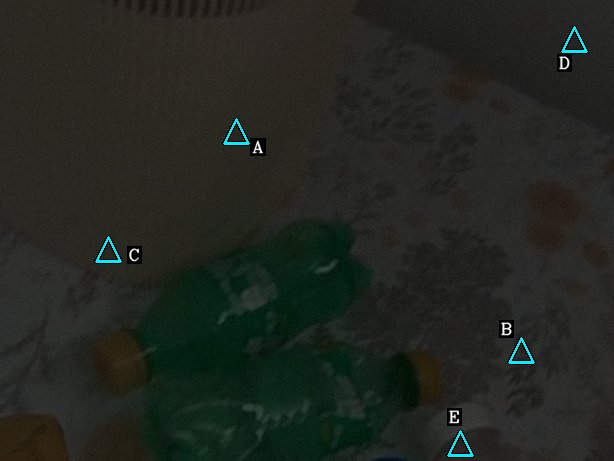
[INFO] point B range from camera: 564 mm
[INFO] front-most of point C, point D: Point C
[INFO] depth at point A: 483 mm
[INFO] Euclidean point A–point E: 199 mm
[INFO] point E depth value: 467 mm
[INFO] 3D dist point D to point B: 424 mm
